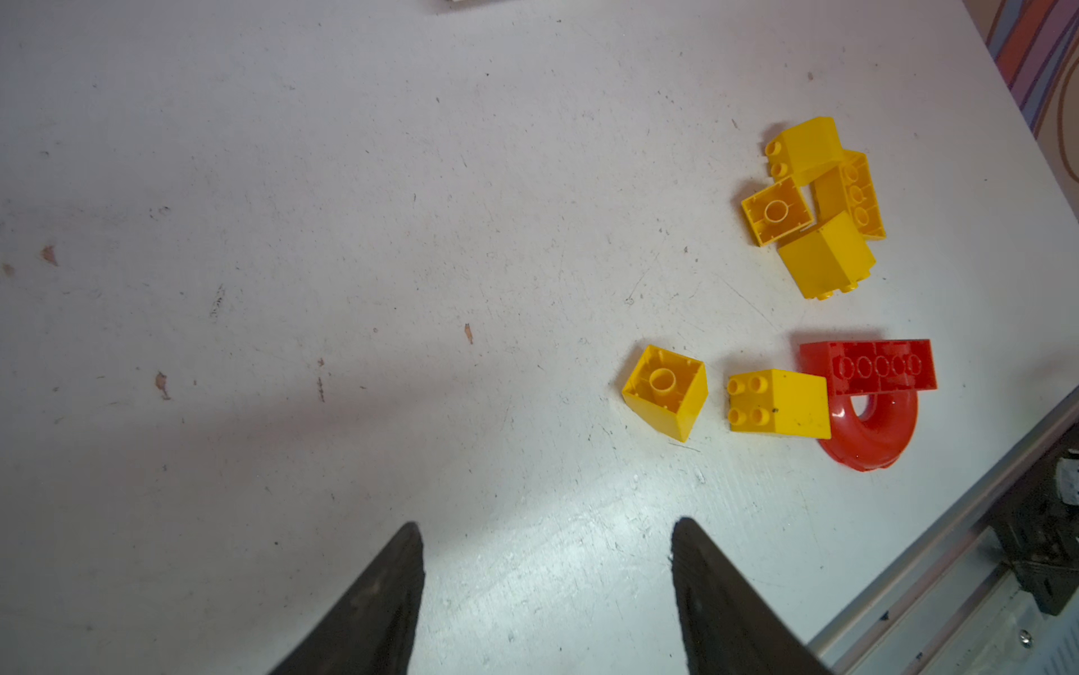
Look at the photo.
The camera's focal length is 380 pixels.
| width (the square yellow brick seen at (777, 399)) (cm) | 3 |
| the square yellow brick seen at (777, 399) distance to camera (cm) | 20 |
